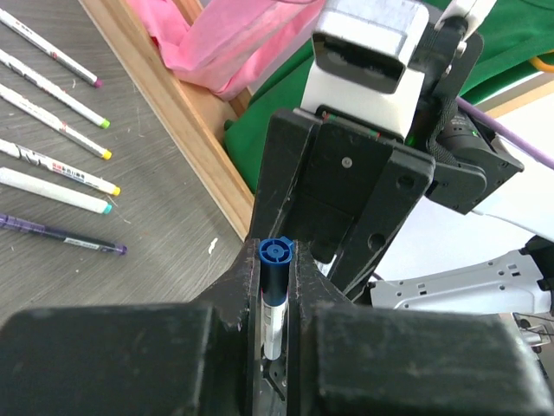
Which object lies further away from the lens, the spot at [367, 58] or the spot at [458, 300]? Tell me briefly. Answer: Farther: the spot at [458, 300]
Is the spot at [354, 133] or the spot at [32, 289] the nearer one? Tell me briefly. Answer: Should be the spot at [354, 133].
distance from camera to the spot at [274, 300] in cm? Tell me briefly. Answer: I'd estimate 13.5 cm.
As seen in the photo, which lies farther from the camera: the spot at [463, 139] or the spot at [394, 178]? Tell me briefly. Answer: Farther: the spot at [463, 139]
Please estimate how far the spot at [458, 300] lies from the spot at [367, 58]. Measure in cm. Tell me briefly. Answer: It's about 37.3 cm.
